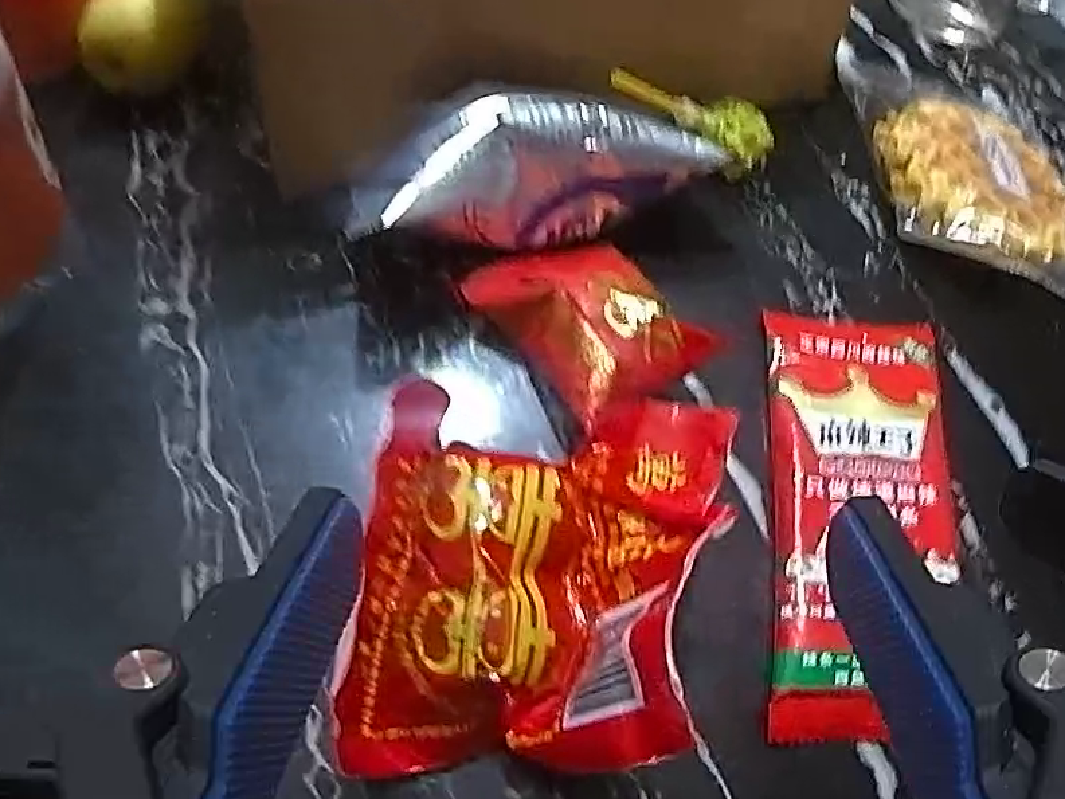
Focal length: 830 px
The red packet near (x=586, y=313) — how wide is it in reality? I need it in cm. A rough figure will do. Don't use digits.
four centimetres
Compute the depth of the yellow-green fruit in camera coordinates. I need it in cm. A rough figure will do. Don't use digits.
twenty-seven centimetres
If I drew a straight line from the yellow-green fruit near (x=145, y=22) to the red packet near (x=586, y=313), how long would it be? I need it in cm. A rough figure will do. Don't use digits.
twenty-one centimetres
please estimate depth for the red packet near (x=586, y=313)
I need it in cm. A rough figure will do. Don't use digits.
twenty-two centimetres
